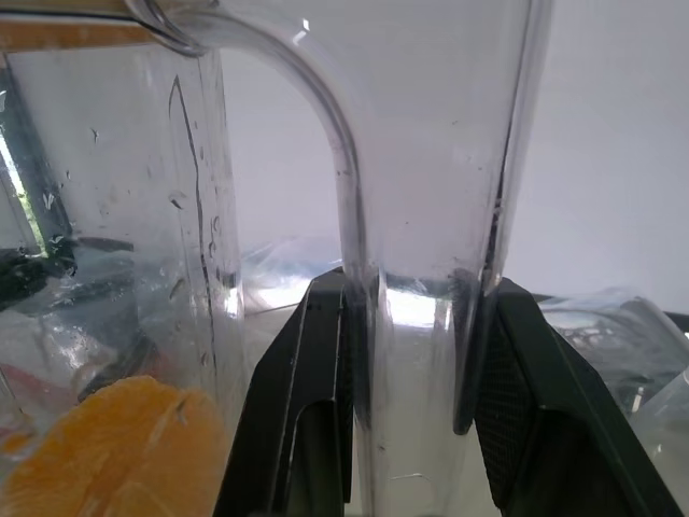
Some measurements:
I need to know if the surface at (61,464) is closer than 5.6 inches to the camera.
Yes
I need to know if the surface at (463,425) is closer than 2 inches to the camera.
No
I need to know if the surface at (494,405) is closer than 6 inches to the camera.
Yes
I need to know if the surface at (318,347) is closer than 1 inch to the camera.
No
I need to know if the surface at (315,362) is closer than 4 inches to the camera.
Yes
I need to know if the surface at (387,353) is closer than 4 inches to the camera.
Yes
